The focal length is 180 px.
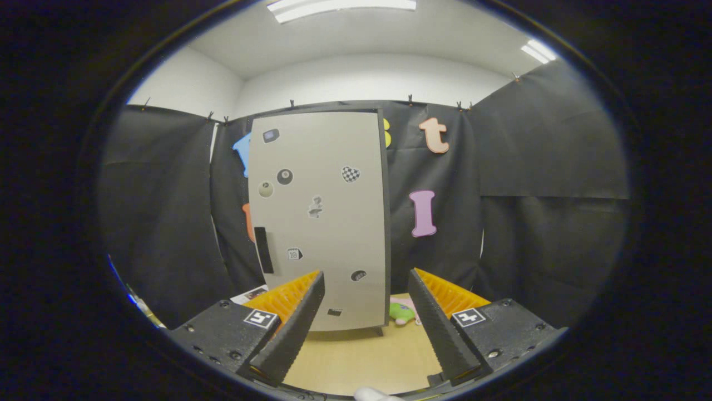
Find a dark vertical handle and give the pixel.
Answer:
(263, 249)

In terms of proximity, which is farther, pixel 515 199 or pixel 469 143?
pixel 469 143

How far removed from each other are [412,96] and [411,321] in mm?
1702

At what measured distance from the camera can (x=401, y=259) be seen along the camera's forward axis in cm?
115.7

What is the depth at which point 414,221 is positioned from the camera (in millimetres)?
1142

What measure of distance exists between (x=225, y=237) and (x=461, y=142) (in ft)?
6.23

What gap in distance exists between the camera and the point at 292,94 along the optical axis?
1.25 metres

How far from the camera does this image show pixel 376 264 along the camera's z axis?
492 millimetres

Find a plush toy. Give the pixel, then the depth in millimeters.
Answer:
[405, 311], 697 millimeters

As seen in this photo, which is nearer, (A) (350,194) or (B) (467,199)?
(A) (350,194)

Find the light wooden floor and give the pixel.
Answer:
[356,356]

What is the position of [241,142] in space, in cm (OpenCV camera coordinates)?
(-97.8, -61.0, 117.2)

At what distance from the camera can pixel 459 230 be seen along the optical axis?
1.11 m

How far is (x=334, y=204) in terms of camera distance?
454mm

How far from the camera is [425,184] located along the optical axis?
1.12m

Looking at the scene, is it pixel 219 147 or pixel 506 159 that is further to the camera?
pixel 219 147

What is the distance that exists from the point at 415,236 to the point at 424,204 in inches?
9.79

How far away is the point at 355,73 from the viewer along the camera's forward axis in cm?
120.0

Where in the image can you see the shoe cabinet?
(320, 217)

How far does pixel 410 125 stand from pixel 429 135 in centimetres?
15.1

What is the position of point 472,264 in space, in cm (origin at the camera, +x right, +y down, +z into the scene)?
(81.4, 47.2, 109.5)
